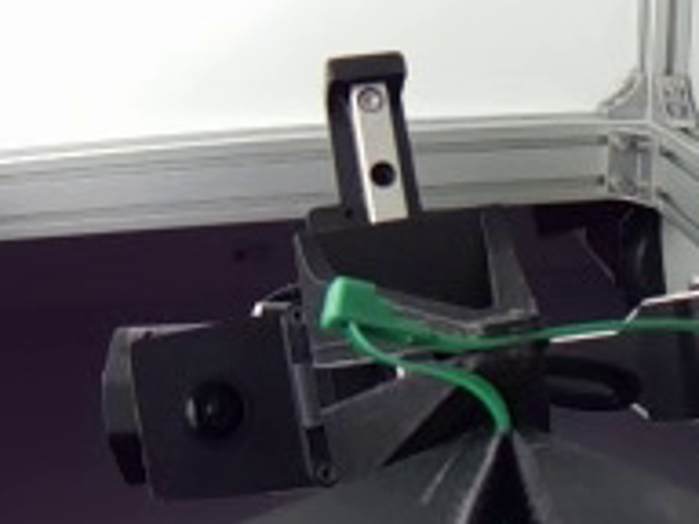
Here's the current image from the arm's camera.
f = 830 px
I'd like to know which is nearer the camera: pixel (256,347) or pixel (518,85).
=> Comparing how far pixel (256,347) and pixel (518,85) are from the camera, the nearer is pixel (256,347).
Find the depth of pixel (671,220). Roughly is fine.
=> The depth at pixel (671,220) is 0.70m.
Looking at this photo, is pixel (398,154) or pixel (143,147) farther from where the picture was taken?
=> Between pixel (398,154) and pixel (143,147), the object deeper in the scene is pixel (143,147).
